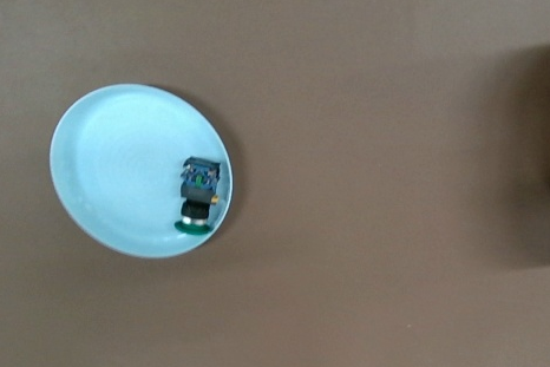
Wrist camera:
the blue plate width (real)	19cm
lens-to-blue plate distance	49cm
